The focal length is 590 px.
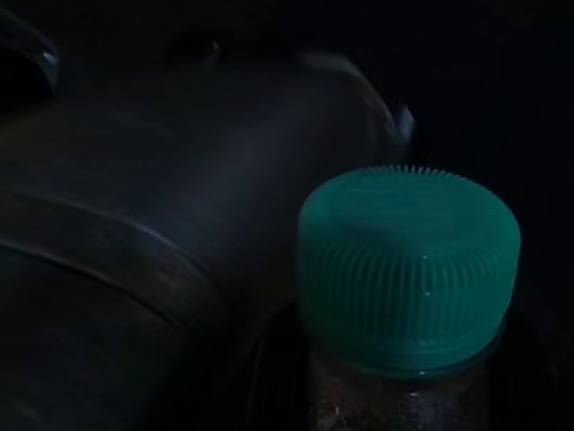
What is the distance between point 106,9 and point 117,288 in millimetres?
600

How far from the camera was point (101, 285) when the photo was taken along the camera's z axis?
107 mm

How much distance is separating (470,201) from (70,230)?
0.07m

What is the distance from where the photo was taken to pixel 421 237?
7.1 cm

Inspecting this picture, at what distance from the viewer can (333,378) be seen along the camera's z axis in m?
0.08

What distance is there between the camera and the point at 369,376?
0.08 meters

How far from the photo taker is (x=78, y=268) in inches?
4.25

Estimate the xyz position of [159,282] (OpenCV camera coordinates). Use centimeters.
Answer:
(-2.3, 1.2, 10.9)

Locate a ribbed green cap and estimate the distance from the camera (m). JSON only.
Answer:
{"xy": [408, 265], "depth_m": 0.070}

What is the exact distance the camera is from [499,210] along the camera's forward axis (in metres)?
0.08

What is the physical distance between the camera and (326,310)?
7.6 centimetres

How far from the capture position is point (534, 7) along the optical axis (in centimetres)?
57.1

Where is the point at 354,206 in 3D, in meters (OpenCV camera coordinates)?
(0.009, -0.001, 0.077)

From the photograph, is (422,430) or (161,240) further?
(161,240)

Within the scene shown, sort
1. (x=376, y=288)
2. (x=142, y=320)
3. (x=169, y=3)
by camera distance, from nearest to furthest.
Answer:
(x=376, y=288) < (x=142, y=320) < (x=169, y=3)

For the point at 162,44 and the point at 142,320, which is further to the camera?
the point at 162,44
